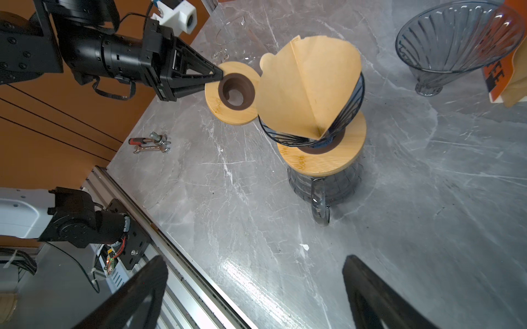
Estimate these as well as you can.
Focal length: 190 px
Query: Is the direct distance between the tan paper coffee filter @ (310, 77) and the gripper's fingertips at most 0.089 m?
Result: No
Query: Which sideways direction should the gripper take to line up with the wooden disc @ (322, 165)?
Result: Right
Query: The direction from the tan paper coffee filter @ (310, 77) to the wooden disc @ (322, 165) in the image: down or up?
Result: Down
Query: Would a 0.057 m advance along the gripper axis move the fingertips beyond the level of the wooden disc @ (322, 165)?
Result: No
